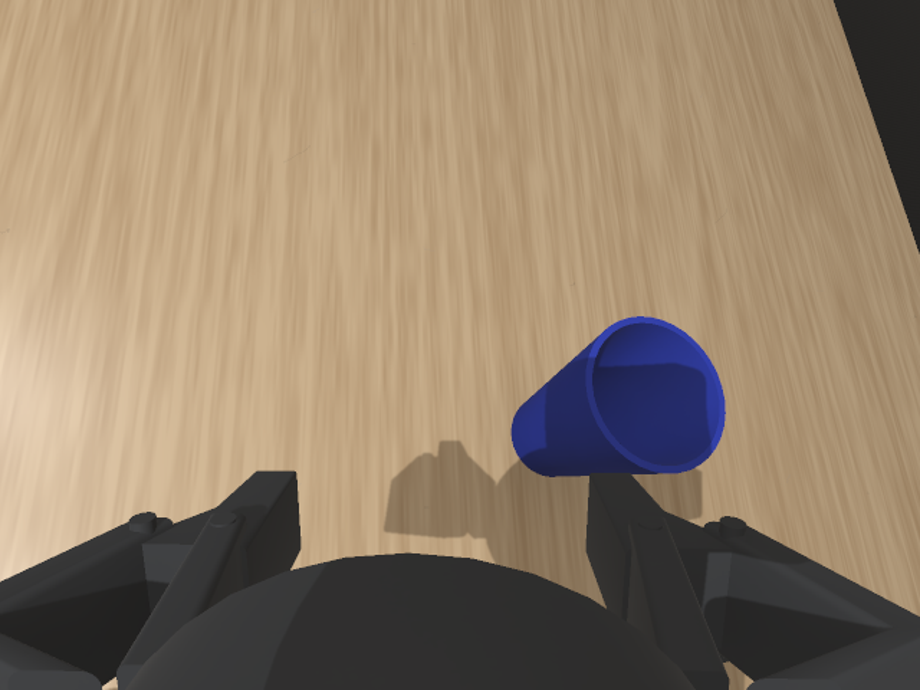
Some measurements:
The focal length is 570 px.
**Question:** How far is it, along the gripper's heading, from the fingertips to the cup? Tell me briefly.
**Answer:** Something like 0.157 meters.

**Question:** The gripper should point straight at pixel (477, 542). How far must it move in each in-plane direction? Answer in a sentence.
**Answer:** It needs 0.012 meters to the right and 0.096 meters down.

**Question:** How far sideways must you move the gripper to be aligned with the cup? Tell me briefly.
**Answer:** 0.091 meters to the right, more or less.

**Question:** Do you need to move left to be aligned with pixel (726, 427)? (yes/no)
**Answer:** No.

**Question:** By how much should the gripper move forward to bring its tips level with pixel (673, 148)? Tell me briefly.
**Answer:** Roughly 0.340 meters ahead of the tips.

